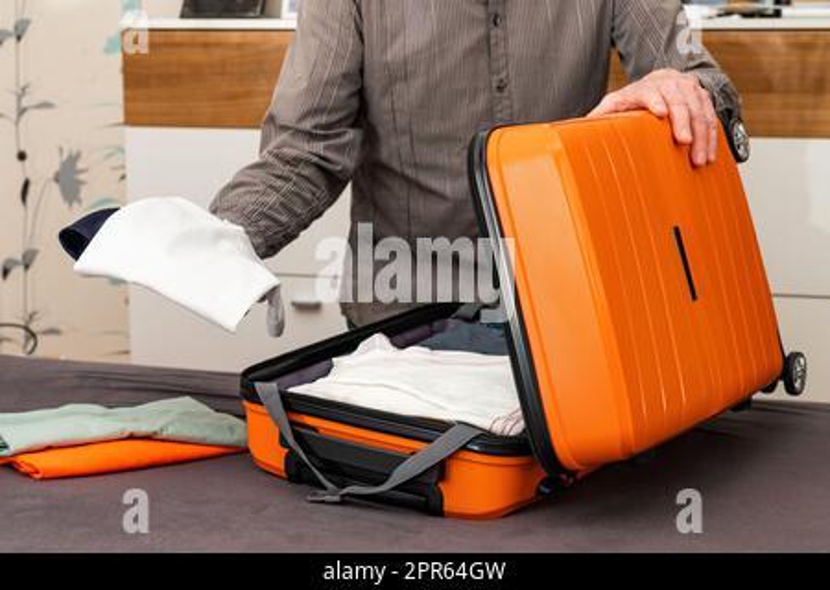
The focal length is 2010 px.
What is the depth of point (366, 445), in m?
2.470
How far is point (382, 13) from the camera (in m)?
3.177
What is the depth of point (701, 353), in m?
2.511
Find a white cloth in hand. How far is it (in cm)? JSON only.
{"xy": [183, 259], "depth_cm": 246.1}
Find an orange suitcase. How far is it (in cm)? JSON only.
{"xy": [574, 329], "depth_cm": 231.6}
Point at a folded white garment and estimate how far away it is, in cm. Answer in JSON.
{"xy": [425, 384], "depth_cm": 255.2}
